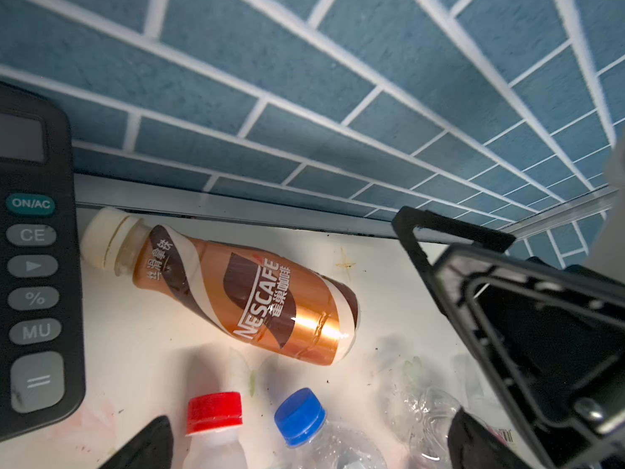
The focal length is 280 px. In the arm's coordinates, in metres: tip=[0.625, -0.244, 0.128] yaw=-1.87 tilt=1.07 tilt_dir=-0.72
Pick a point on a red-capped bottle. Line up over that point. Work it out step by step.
Red-capped bottle: pixel (213, 423)
Where the gripper would land: (215, 423)
Offset right in the picture ≈ 0.000 m
Offset up in the picture ≈ 0.001 m
Picture right, in the arm's axes = (cos(yaw), sin(yaw)) = (cos(-1.87), sin(-1.87)) = (-0.295, -0.956)
Picture up, in the arm's axes = (-sin(yaw), cos(yaw)) = (0.956, -0.295)
Move = offset right × picture right + offset up × picture up = 0.000 × (-0.295, -0.956) + 0.001 × (0.956, -0.295) = (0.001, 0.000) m
Target = tip + move = (0.625, -0.244) + (0.001, 0.000) = (0.626, -0.244) m
Distance to move = √(0.001² + 0.000²) = 0.001 m
Lined up before the move (within 0.02 m)? 0.001 < 0.02, so yes
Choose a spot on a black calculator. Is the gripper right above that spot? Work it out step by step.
Black calculator: pixel (0, 267)
Where the gripper would land: (215, 423)
Offset right in the picture ≈ -0.105 m
Offset up in the picture ≈ 0.061 m
Picture right, in the arm's axes = (cos(yaw), sin(yaw)) = (cos(-1.87), sin(-1.87)) = (-0.295, -0.956)
Picture up, in the arm's axes = (-sin(yaw), cos(yaw)) = (0.956, -0.295)
Move = offset right × picture right + offset up × picture up = -0.105 × (-0.295, -0.956) + 0.061 × (0.956, -0.295) = (0.089, 0.082) m
Target = tip + move = (0.625, -0.244) + (0.089, 0.082) = (0.714, -0.162) m
Distance to move = √(0.089² + 0.082²) = 0.121 m
Lined up (within 0.02 m)? 0.121 ≥ 0.02, so no
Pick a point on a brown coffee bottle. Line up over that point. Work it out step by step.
Brown coffee bottle: pixel (239, 297)
Where the gripper would land: (215, 423)
Offset right in the picture ≈ -0.003 m
Offset up in the picture ≈ 0.059 m
Picture right, in the arm's axes = (cos(yaw), sin(yaw)) = (cos(-1.87), sin(-1.87)) = (-0.295, -0.956)
Picture up, in the arm's axes = (-sin(yaw), cos(yaw)) = (0.956, -0.295)
Move = offset right × picture right + offset up × picture up = -0.003 × (-0.295, -0.956) + 0.059 × (0.956, -0.295) = (0.057, -0.015) m
Target = tip + move = (0.625, -0.244) + (0.057, -0.015) = (0.682, -0.259) m
Distance to move = √(0.057² + (-0.015)²) = 0.059 m
Lined up before the move (within 0.02 m)? 0.059 ≥ 0.02, so no
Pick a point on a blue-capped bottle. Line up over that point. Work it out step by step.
Blue-capped bottle: pixel (300, 417)
Where the gripper would land: (215, 423)
Offset right in the picture ≈ 0.051 m
Offset up in the picture ≈ 0.003 m
Picture right, in the arm's axes = (cos(yaw), sin(yaw)) = (cos(-1.87), sin(-1.87)) = (-0.295, -0.956)
Picture up, in the arm's axes = (-sin(yaw), cos(yaw)) = (0.956, -0.295)
Move = offset right × picture right + offset up × picture up = 0.051 × (-0.295, -0.956) + 0.003 × (0.956, -0.295) = (-0.012, -0.050) m
Target = tip + move = (0.625, -0.244) + (-0.012, -0.050) = (0.613, -0.294) m
Distance to move = √((-0.012)² + (-0.050)²) = 0.051 m
Lined up before the move (within 0.02 m)? 0.051 ≥ 0.02, so no
